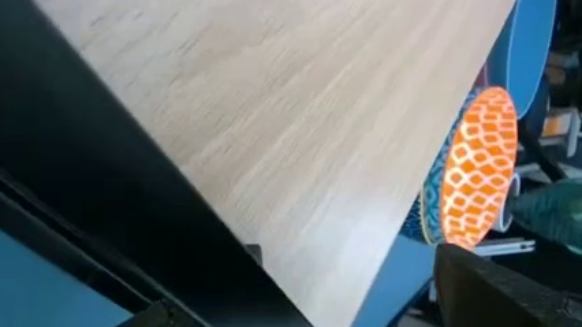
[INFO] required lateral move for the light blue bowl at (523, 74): Right.
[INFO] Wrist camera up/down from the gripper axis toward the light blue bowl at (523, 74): Up.
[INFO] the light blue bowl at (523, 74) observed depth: 44.2 cm.
